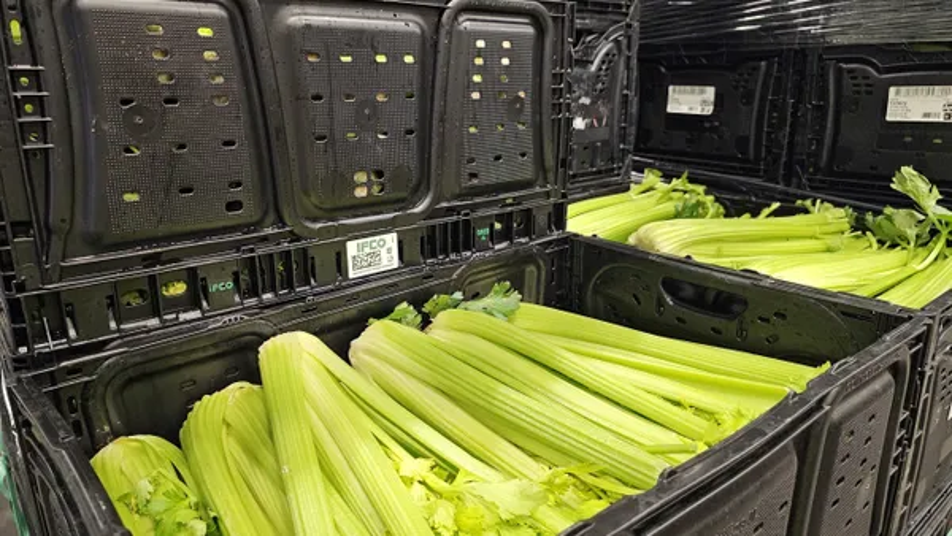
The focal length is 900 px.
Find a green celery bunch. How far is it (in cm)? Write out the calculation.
Pixel: (641, 206)
Endpoints: (568, 221), (713, 197)
Apparent size = √((713 - 568)² + (221 - 197)²) = 147 px
True size ≈ 21.3 cm
Distance from the camera = focal length × true size / apparent size = 900 × 21.3 / 147 = 130.4 cm
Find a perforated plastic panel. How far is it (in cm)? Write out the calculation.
Pixel: (356, 107)
Endpoints: (351, 11), (360, 213)
Apparent size = √((360 - 351)² + (213 - 11)²) = 202 px
True size ≈ 19.0 cm
Distance from the camera = focal length × true size / apparent size = 900 × 19.0 / 202 = 84.7 cm
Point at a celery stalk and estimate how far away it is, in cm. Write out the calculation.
Pixel: (665, 348)
Endpoints: (513, 316), (814, 376)
Apparent size = √((814 - 513)² + (376 - 316)²) = 307 px
True size ≈ 30.1 cm
Distance from the camera = focal length × true size / apparent size = 900 × 30.1 / 307 = 88.2 cm
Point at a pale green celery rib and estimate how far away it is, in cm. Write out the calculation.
Pixel: (506, 402)
Endpoints: (364, 332), (656, 474)
Apparent size = √((656 - 364)² + (474 - 332)²) = 325 px
True size ≈ 28.4 cm
Distance from the camera = focal length × true size / apparent size = 900 × 28.4 / 325 = 78.6 cm
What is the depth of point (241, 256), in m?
0.80
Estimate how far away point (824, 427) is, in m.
0.71
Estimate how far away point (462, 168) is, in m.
0.95
